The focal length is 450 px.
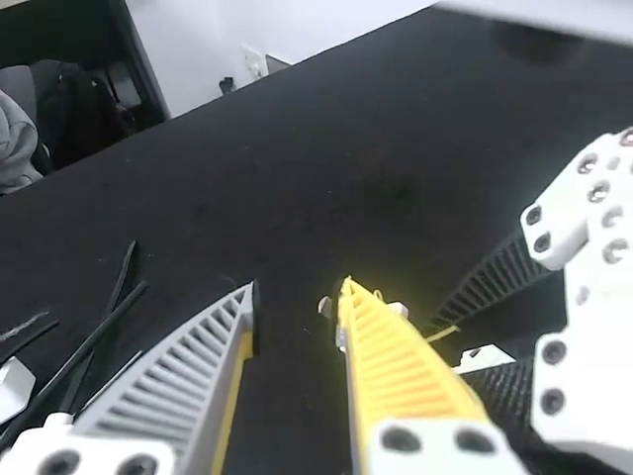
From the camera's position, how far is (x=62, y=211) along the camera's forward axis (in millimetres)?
430

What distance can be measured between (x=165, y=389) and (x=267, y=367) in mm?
164

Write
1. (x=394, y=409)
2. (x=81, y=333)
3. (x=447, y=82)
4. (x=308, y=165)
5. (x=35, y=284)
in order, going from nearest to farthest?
(x=394, y=409), (x=81, y=333), (x=35, y=284), (x=308, y=165), (x=447, y=82)

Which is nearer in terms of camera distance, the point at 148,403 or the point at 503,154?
the point at 148,403

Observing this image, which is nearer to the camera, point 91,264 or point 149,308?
point 149,308

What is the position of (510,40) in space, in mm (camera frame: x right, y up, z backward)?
(243, 228, -537)

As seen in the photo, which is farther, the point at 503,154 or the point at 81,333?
the point at 503,154

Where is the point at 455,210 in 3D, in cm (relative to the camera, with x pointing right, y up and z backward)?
(10.6, 1.5, -32.0)

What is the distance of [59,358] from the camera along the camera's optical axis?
28.1 cm

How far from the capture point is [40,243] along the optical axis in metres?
0.392

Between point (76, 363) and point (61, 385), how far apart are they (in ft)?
0.048

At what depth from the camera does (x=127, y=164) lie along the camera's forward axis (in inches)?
18.93

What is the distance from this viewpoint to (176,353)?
97mm

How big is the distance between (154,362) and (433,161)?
32.4 centimetres

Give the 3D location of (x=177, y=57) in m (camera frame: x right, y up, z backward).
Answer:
(-0.498, 0.674, -1.751)

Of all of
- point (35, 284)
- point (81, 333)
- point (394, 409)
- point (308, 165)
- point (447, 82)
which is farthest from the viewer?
point (447, 82)

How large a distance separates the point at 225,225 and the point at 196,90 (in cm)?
163.3

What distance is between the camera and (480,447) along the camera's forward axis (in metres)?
0.073

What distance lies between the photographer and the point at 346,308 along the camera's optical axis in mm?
119

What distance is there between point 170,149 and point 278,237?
8.66 inches

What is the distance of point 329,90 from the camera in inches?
20.72

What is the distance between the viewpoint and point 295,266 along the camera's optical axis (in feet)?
1.002

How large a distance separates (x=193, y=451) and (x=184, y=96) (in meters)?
1.906
